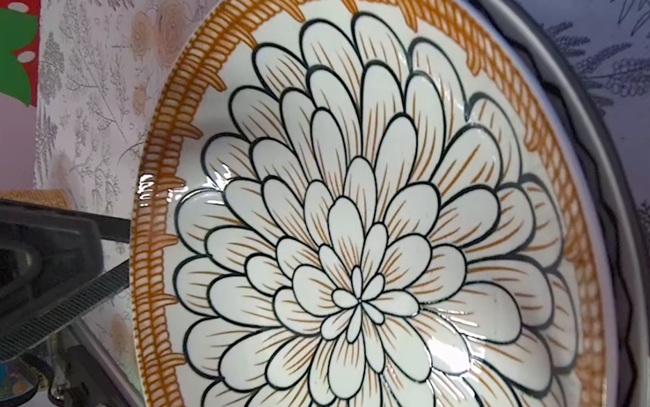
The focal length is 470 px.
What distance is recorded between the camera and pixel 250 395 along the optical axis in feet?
0.686

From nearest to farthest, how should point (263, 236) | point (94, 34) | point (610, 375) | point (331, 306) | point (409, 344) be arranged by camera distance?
point (610, 375), point (409, 344), point (331, 306), point (263, 236), point (94, 34)

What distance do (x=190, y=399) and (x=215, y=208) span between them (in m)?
0.077

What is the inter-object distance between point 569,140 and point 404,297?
0.282ft

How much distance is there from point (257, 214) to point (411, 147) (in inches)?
3.21

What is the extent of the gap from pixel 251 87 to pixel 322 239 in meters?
0.060

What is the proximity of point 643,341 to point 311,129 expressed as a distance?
133 mm

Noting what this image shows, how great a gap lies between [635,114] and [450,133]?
53mm

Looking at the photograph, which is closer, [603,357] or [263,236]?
[603,357]

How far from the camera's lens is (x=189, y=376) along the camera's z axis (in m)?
0.219

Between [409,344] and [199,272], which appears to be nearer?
[409,344]

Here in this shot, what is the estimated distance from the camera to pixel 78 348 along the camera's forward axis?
17.54 inches

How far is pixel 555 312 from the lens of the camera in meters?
0.117

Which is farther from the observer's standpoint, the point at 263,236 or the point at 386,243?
the point at 263,236

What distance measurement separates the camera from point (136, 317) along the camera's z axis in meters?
0.227

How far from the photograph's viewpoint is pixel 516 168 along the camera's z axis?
12.3 cm

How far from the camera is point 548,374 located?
11.8 centimetres

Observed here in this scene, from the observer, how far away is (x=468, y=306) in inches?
5.56

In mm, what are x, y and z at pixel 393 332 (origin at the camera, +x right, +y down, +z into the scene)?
(25, 43, 164)

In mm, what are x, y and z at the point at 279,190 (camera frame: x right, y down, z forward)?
(-16, -5, 201)

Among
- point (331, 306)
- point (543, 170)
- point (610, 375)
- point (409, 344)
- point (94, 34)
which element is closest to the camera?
point (610, 375)

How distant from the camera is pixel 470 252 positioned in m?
0.140

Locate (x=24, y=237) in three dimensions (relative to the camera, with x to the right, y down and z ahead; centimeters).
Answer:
(-7.8, 0.9, 15.0)
